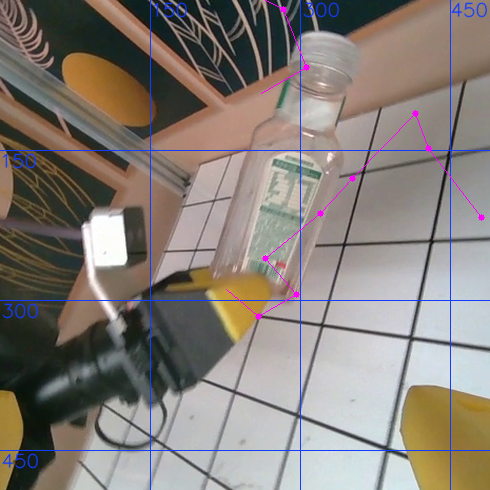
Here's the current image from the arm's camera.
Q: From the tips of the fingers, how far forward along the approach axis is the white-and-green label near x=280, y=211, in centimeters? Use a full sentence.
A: For the fingertips to be even with the white-and-green label near x=280, y=211, the arm must advance 16.4 centimetres.
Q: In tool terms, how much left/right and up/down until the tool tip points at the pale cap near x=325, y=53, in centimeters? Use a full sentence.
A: For a straight-on approach to the pale cap near x=325, y=53, shift the end effector 6.9 centimetres right and 7.1 centimetres up.
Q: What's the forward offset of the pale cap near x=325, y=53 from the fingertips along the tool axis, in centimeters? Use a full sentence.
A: The remaining forward travel before the fingers are even with the pale cap near x=325, y=53 is 19.9 centimetres.
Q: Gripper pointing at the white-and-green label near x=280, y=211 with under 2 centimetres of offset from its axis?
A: no
